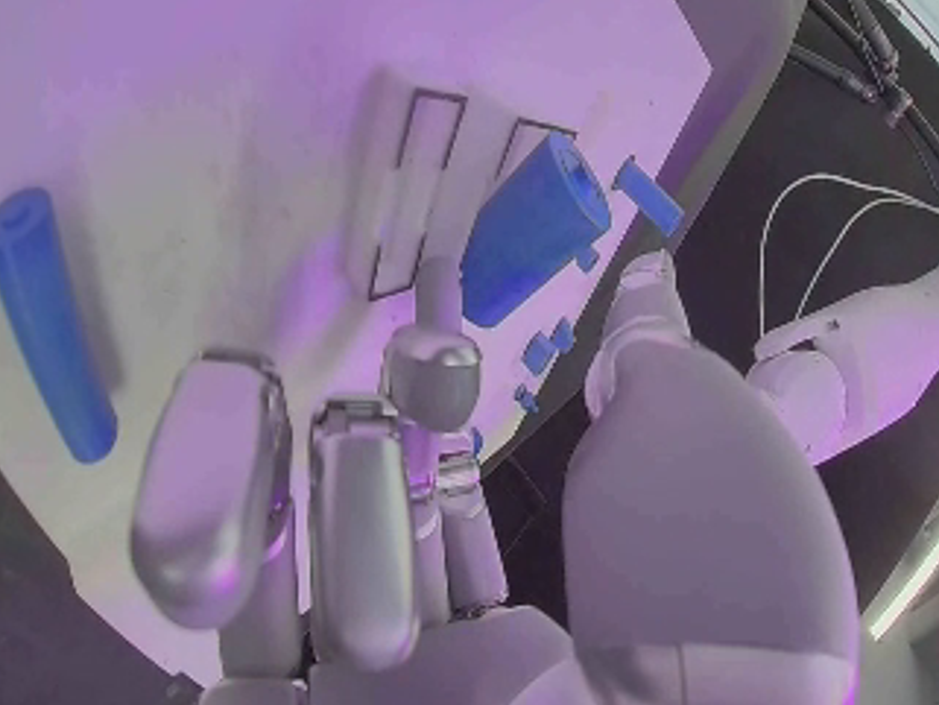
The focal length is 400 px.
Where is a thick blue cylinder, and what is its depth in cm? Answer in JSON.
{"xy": [554, 206], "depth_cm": 11.7}
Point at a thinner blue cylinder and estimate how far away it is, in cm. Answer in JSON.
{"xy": [656, 206], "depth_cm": 21.1}
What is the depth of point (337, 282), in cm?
11.9
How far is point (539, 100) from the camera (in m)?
0.140
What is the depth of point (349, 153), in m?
0.094
